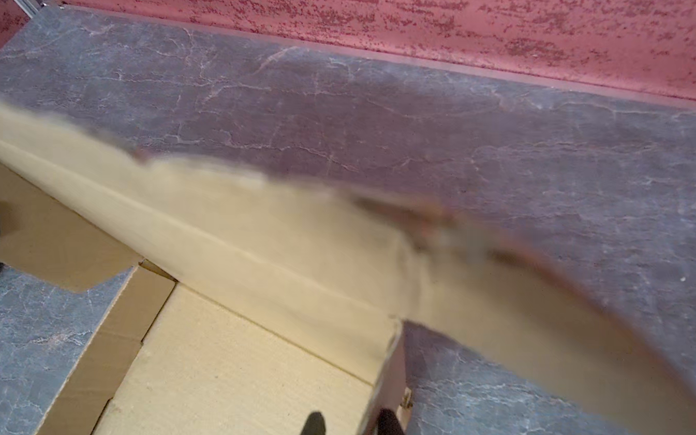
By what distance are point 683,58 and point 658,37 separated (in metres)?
0.029

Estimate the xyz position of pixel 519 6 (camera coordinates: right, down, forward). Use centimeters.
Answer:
(14.6, -16.7, 30.5)

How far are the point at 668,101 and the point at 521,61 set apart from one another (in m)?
0.120

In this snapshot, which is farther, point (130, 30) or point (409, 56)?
point (130, 30)

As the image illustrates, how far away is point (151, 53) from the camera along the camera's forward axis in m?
0.442

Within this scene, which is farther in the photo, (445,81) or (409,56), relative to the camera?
(409,56)

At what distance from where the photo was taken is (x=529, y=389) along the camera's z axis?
0.710 feet

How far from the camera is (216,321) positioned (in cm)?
26.4

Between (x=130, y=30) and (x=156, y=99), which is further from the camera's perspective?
(x=130, y=30)

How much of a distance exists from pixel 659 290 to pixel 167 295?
353 mm

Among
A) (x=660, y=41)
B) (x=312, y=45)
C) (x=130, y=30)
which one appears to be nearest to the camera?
(x=660, y=41)

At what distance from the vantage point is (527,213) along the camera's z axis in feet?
0.883

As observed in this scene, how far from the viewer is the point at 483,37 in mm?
341

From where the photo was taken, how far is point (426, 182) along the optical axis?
29.6cm

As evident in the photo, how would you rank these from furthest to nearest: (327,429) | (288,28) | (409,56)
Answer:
(288,28) → (409,56) → (327,429)

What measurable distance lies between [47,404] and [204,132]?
0.830 ft

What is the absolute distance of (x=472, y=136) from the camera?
309mm

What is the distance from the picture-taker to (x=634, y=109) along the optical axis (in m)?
0.295

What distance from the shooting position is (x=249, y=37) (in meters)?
0.423

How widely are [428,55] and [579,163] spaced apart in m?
0.175

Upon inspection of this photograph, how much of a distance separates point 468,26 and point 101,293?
0.400 metres

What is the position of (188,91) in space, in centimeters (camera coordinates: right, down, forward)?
(-18.0, -13.2, 39.8)

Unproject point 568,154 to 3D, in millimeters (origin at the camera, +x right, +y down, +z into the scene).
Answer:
(178, -47, 286)
